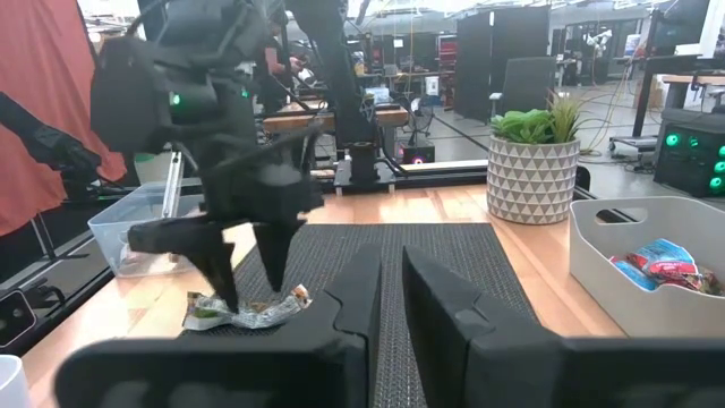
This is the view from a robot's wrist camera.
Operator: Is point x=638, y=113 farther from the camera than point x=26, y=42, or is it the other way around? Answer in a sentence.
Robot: Of the pair point x=638, y=113 and point x=26, y=42, the one farther out is point x=638, y=113.
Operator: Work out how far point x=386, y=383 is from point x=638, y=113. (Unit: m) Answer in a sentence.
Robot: Point x=638, y=113 lies at a distance from point x=386, y=383 of about 4.68 m.
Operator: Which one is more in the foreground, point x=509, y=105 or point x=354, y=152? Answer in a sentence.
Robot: In the depth comparison of point x=509, y=105 and point x=354, y=152, the closer one is point x=354, y=152.
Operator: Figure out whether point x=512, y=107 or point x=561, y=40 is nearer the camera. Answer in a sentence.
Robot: Weighing point x=561, y=40 against point x=512, y=107 for camera distance, the nearer is point x=512, y=107.
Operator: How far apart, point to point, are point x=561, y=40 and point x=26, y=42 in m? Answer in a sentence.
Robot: Taking depth into account, point x=561, y=40 and point x=26, y=42 are 4.78 m apart.
